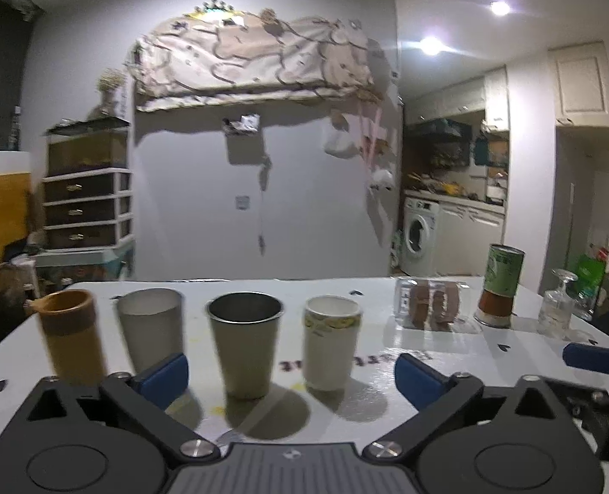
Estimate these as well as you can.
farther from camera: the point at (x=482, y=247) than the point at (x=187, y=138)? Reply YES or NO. YES
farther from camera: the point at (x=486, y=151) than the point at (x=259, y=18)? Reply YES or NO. YES
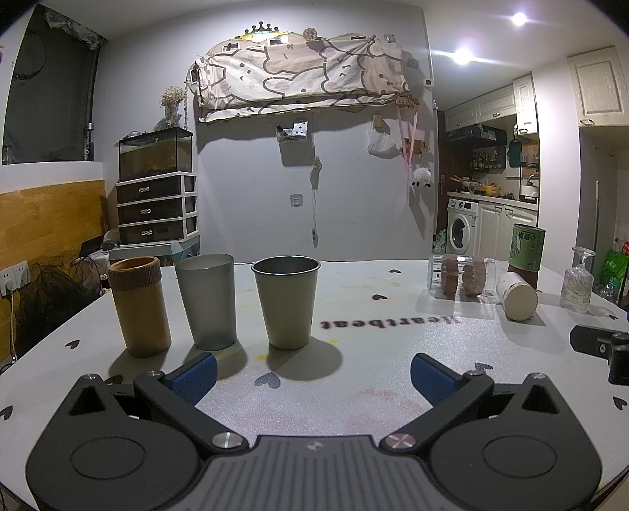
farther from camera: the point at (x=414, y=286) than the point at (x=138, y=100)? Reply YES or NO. NO
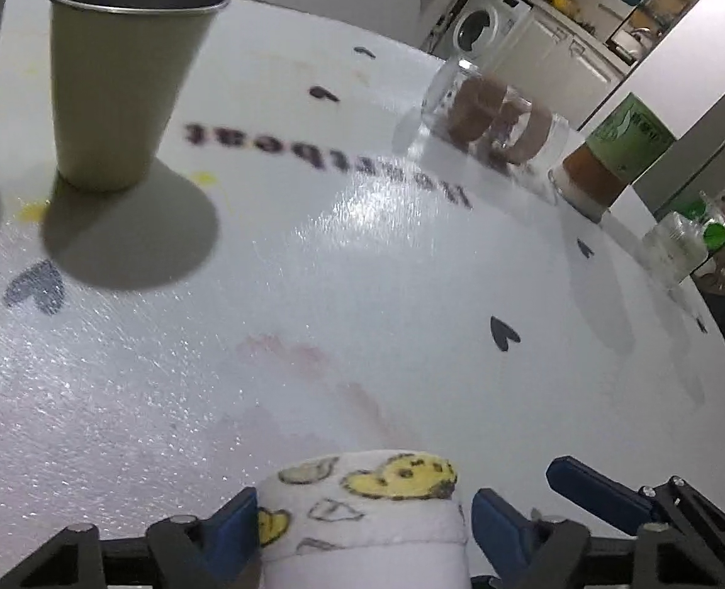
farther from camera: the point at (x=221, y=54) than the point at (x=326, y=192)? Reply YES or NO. YES
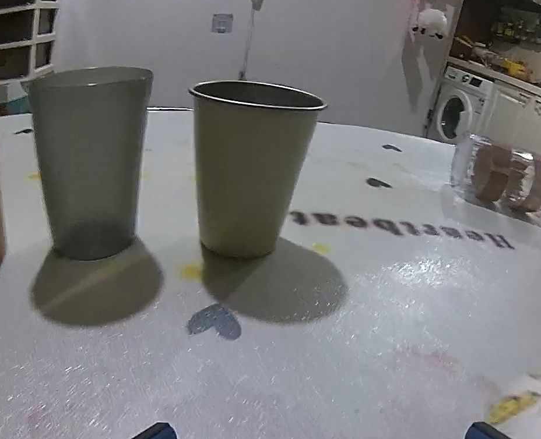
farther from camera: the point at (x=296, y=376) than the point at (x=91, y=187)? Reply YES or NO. NO
